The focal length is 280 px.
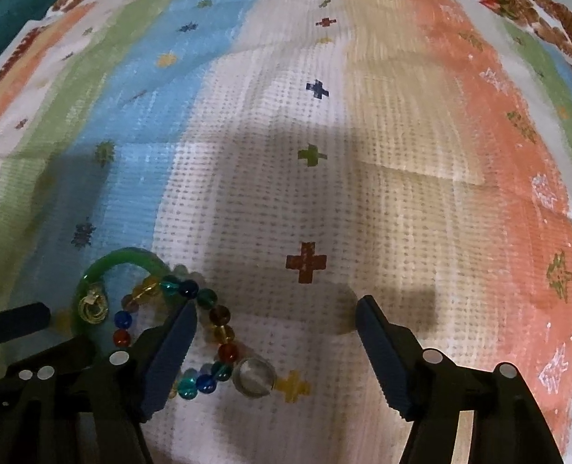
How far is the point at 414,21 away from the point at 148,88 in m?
0.288

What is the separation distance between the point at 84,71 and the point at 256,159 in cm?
25.1

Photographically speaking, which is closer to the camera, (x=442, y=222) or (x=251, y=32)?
(x=442, y=222)

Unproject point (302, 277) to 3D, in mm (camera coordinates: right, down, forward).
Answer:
(8, 21, 129)

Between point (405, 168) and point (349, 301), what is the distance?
0.084 metres

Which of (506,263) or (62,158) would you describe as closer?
(506,263)

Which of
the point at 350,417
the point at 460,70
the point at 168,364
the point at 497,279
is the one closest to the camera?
the point at 168,364

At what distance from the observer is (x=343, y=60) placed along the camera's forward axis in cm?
18.3

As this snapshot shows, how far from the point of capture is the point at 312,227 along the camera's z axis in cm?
13.7

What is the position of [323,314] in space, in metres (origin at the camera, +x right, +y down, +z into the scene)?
(0.017, 0.038, 0.123)

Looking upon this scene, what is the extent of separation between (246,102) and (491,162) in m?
0.175

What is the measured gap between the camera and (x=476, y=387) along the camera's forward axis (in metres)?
0.061

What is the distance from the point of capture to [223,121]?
0.163m

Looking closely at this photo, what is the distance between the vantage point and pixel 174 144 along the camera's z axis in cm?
15.9

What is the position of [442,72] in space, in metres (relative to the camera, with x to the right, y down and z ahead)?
(0.139, -0.141, 0.189)

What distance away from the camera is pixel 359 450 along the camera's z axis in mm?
99

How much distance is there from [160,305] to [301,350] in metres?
0.072

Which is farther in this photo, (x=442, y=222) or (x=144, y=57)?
(x=144, y=57)

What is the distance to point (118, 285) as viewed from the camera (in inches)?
5.17

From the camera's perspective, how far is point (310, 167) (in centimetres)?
14.8

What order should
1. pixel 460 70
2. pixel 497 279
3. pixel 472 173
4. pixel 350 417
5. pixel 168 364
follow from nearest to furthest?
pixel 168 364 < pixel 350 417 < pixel 497 279 < pixel 472 173 < pixel 460 70

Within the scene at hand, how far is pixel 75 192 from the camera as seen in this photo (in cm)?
15.4

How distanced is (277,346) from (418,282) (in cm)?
7.5
